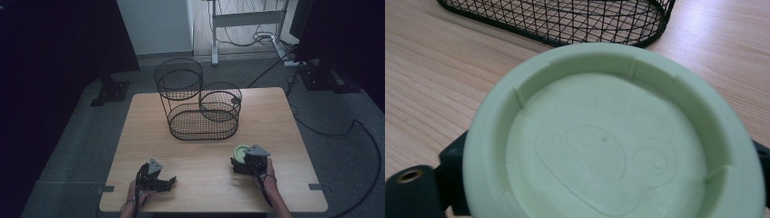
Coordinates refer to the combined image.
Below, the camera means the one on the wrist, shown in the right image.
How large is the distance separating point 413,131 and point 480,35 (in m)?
0.12

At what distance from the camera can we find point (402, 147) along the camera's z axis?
0.424 ft

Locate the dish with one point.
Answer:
[605,138]

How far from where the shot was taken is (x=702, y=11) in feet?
0.84

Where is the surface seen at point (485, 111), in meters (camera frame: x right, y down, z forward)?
(-0.032, 0.001, 0.068)

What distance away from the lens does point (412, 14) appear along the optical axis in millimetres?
233

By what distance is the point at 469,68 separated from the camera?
6.97 inches

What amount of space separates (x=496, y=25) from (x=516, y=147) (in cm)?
19.3

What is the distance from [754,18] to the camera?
24.6 centimetres

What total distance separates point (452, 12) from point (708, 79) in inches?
11.41

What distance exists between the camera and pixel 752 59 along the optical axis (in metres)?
0.20

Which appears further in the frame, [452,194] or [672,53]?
[672,53]

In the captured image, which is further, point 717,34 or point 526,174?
point 717,34

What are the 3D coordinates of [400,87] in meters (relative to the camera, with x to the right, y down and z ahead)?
(-0.146, -0.017, 0.161)

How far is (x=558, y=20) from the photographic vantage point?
211 mm

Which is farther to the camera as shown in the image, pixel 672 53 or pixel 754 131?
pixel 672 53

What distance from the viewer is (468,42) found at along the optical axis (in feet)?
0.66

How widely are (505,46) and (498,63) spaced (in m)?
0.03
